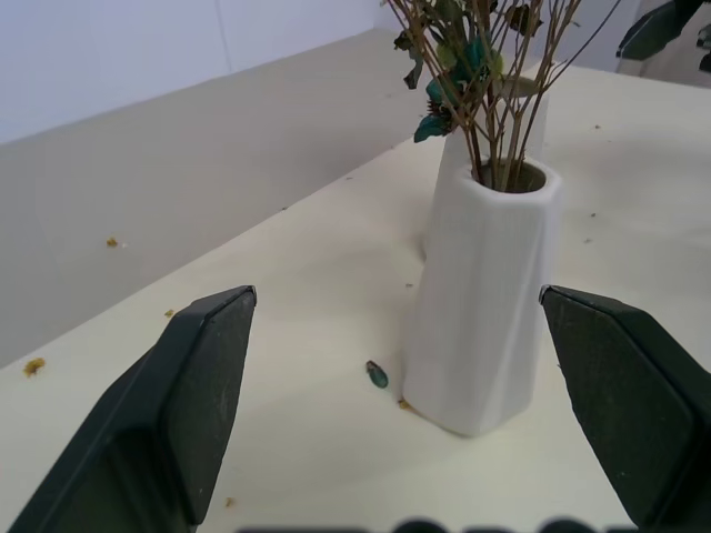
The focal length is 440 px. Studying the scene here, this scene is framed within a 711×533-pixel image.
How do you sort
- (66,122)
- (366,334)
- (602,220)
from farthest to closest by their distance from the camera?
(66,122), (602,220), (366,334)

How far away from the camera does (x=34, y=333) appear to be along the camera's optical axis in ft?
1.035

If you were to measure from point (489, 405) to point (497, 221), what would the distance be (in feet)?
0.360

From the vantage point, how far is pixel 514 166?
18.6cm

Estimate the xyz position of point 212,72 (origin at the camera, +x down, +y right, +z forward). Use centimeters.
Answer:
(-32.6, -23.8, 71.9)

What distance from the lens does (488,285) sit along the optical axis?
7.21 inches

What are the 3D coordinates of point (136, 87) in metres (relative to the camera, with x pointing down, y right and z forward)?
(-0.269, -0.325, 0.638)

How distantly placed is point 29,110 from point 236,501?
587mm

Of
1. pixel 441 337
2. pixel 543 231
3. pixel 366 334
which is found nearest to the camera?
pixel 543 231

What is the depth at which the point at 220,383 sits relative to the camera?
0.260ft

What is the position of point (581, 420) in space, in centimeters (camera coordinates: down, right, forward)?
(3.1, 4.6, 8.8)

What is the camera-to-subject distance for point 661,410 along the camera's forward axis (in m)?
0.065

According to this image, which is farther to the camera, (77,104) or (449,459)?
(77,104)

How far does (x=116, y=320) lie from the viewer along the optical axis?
0.322 metres

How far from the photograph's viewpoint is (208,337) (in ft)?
0.242

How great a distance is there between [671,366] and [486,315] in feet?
0.416

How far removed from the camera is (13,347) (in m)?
0.306

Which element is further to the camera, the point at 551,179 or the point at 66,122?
the point at 66,122

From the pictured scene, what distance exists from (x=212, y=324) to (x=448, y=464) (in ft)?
0.641

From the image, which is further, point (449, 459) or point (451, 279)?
point (449, 459)

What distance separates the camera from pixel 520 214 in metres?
0.167

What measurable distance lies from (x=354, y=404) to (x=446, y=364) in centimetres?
7.1

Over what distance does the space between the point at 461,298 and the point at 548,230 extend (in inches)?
1.79
